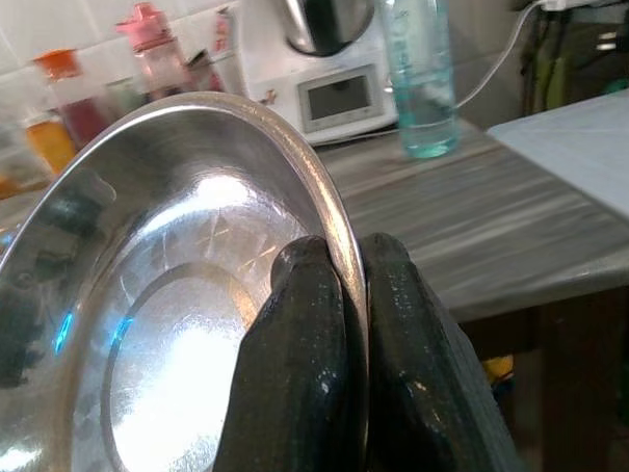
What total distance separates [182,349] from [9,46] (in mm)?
940

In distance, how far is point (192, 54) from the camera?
782mm

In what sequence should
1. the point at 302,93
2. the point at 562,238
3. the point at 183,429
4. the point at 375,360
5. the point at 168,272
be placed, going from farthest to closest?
the point at 302,93 > the point at 562,238 > the point at 168,272 > the point at 183,429 > the point at 375,360

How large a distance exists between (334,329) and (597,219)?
0.990ft

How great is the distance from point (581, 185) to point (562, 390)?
16.6cm

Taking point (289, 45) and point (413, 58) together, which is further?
point (289, 45)

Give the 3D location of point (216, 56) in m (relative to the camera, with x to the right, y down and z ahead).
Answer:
(-0.174, -0.318, 0.750)

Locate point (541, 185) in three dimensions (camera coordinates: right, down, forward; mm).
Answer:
(194, -43, 361)

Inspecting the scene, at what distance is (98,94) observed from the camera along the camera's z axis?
0.750 m

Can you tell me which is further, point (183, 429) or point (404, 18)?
point (404, 18)

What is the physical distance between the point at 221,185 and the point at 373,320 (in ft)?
0.317

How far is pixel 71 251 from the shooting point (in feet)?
0.560

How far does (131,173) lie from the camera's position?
0.158 meters

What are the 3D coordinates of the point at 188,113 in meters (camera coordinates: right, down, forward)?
(-0.038, -0.037, 0.127)

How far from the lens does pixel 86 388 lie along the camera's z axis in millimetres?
166

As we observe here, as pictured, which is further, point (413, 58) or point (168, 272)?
point (413, 58)

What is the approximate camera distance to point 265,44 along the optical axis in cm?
63.0

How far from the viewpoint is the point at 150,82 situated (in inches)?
26.39

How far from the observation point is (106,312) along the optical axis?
0.173m

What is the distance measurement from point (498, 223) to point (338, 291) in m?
0.288

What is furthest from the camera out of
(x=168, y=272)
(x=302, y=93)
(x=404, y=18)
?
(x=302, y=93)

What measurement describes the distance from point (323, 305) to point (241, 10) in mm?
684

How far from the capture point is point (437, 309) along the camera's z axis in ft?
0.224
